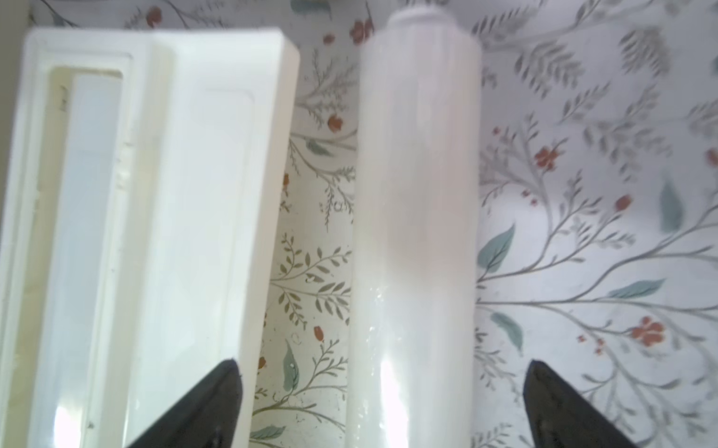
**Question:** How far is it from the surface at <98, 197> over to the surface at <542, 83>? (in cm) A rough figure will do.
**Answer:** I get 26 cm.

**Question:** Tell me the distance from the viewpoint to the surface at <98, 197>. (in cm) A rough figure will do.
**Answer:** The depth is 18 cm.

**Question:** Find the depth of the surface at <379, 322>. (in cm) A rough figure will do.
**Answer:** Its depth is about 16 cm.

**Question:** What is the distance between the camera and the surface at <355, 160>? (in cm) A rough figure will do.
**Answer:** It's about 21 cm away.

